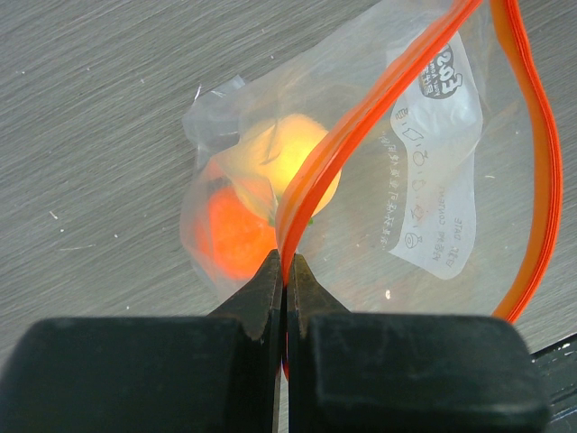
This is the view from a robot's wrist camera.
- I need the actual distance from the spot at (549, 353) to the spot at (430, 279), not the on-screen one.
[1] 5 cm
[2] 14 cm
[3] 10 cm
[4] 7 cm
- 2
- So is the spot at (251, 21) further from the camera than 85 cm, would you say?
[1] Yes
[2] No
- 2
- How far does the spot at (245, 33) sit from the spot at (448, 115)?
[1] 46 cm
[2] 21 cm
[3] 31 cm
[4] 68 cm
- 2
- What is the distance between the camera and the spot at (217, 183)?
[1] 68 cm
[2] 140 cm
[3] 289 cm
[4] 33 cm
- 4
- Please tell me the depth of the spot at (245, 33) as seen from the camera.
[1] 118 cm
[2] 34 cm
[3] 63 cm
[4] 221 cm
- 2
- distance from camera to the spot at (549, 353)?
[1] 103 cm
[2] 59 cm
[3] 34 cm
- 3
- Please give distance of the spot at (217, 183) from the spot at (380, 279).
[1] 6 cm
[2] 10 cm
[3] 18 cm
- 3
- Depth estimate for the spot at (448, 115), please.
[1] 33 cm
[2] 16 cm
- 1
